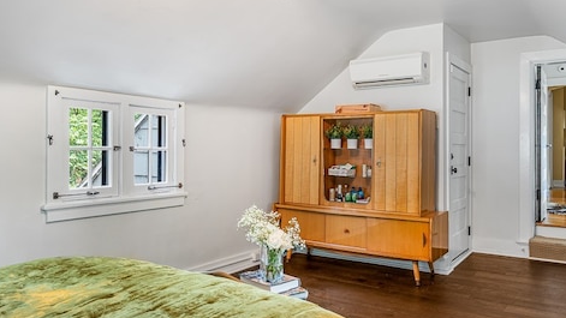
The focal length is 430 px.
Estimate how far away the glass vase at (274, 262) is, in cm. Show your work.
Edges: (272, 248), (271, 284)
Physical size ≈ 20.6 cm
Apparent size = √((272 − 271)² + (284 − 248)²) = 36 px
Distance from the camera = focal length × physical size ÷ apparent size = 430 × 20.6 ÷ 36 = 246.1 cm
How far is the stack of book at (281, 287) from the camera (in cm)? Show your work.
Edges: (239, 275), (307, 290)
Physical size ≈ 39.9 cm
Apparent size = √((307 − 239)² + (290 − 275)²) = 70 px
Distance from the camera = focal length × physical size ÷ apparent size = 430 × 39.9 ÷ 70 = 245.1 cm
